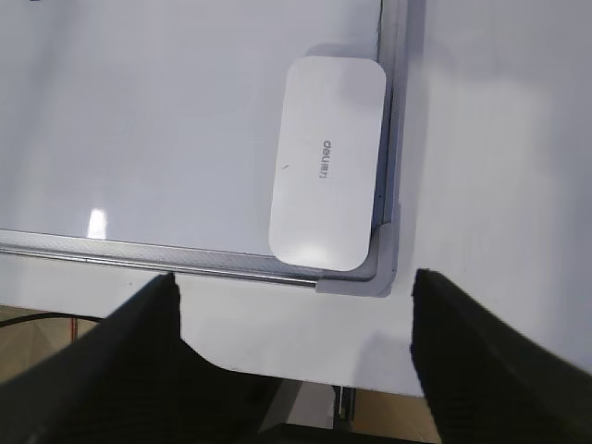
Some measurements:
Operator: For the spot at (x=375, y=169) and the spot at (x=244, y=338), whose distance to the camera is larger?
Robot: the spot at (x=244, y=338)
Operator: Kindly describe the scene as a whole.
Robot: A glossy white board with a metallic frame and a grey corner piece lies on a pale surface, and a white rounded rectangular object rests on it near the corner. Two dark, blurred gripper fingers extend into view from the lower left and lower right. Beyond the edge of the pale surface, at the bottom of the image, a brownish floor, a cable and some dark items are partly visible.
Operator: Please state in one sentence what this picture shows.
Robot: The picture shows a white rounded rectangular object marked "deli" resting at the corner of a metal-framed white board, with two dark gripper fingers in the foreground.
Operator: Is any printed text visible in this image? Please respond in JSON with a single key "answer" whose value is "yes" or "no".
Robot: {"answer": "yes"}
